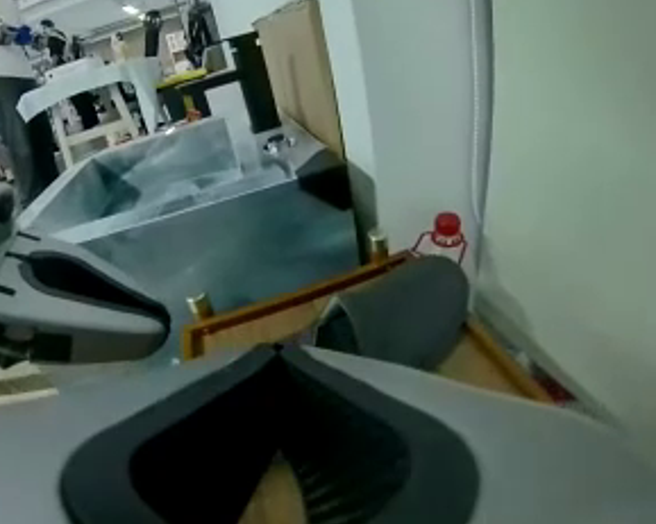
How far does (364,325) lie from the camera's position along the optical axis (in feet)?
1.052

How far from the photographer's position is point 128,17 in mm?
4331

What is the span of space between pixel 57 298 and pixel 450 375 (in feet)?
1.056

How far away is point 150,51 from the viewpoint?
2.292m

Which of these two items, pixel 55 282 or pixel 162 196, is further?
pixel 162 196

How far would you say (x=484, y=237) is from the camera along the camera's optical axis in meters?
0.496

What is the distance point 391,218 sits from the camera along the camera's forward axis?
1.485 feet

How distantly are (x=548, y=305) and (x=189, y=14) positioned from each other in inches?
203.62

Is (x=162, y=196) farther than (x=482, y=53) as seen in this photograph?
Yes

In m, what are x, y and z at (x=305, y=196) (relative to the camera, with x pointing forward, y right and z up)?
(0.394, -0.026, 0.076)

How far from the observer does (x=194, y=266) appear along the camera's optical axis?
0.400m

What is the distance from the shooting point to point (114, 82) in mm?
1292

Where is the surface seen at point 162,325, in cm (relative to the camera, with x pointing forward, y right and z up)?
(18.6, -9.3, -4.0)

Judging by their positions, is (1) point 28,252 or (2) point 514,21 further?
(2) point 514,21

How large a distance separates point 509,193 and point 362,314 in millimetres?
260

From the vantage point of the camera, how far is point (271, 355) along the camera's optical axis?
0.111m

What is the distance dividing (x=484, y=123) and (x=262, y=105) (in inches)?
14.02

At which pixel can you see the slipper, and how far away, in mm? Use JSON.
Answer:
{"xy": [409, 305], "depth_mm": 338}
